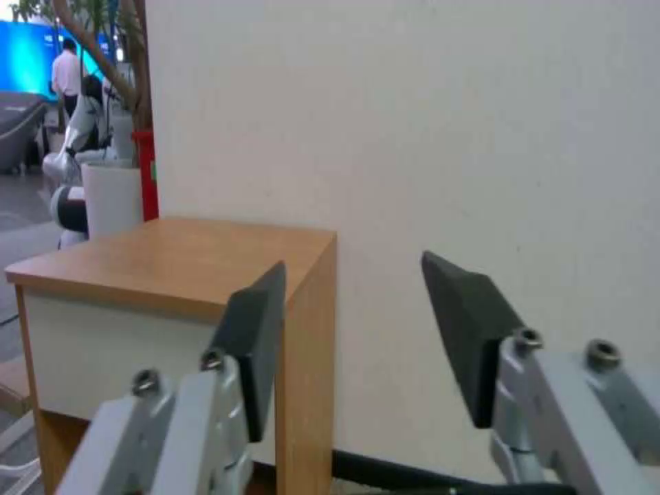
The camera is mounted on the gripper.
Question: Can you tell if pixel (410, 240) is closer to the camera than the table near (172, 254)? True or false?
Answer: False.

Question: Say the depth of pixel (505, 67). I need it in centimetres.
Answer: 57.0 cm.

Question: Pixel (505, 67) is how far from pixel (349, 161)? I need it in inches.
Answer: 11.7 in.

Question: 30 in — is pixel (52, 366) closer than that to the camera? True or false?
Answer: True.

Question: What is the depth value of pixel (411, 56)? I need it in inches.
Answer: 23.5 in.

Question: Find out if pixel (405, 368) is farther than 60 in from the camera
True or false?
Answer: False.

